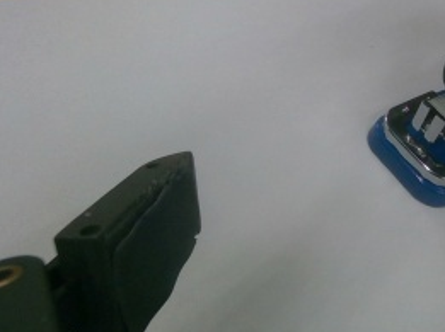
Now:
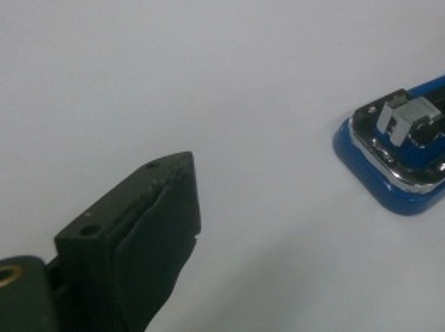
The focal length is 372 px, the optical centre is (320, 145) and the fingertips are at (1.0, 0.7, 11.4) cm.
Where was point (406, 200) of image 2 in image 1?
[436, 192]
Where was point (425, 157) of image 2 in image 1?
out of view
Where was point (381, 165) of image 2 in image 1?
[415, 160]
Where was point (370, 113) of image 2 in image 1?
[404, 111]
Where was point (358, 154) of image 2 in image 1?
[393, 149]
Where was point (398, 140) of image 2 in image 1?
[431, 137]
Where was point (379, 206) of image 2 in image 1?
[410, 198]
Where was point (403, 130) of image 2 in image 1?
[437, 127]
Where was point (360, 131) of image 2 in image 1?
[395, 128]
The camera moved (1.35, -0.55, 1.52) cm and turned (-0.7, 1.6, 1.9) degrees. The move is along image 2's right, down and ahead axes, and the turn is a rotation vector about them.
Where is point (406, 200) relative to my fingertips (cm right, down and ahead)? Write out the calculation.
Same point in image 1: (436, 192)
Lens distortion: small
With the camera's turn undone = (436, 192) rotated by (0.7, -1.6, -1.9) degrees = (426, 183)
Shift in x = 426 - 406 = 20 px
Pixels from centre = 426 - 320 = 106 px
Depth = (focal length * move right - pixels from centre * move ahead) / shift = (372 * 1.35 - 106 * 1.52) / 20 = (502.2 - 161.12) / 20 = 341.08 / 20 = 17.1 cm
Right of the camera = (x - centre x) * depth / focal length = (406 - 320) * 17.1 / 372 = 4.0 cm
Down from the camera = (y - centre y) * depth / focal length = (200 - 145) * 17.1 / 372 = 2.5 cm
Offset = (right, down, depth) - fingertips = (4.0, 2.5, 17.1) - (1.0, 0.7, 11.4) = (3.0, 1.8, 5.7) cm
Between the fingers? no
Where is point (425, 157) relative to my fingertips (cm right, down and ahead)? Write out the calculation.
Same point in image 1: out of view, so can't triangulate
Estimated depth ~ 16.9 cm
Right of the camera = (x - centre x) * depth / focal length = (425 - 320) * 16.9 / 372 = 4.8 cm
Down from the camera = (y - centre y) * depth / focal length = (157 - 145) * 16.9 / 372 = 0.5 cm
Offset = (right, down, depth) - fingertips = (4.8, 0.5, 16.9) - (1.0, 0.7, 11.4) = (3.8, -0.2, 5.5) cm
Between the fingers? no
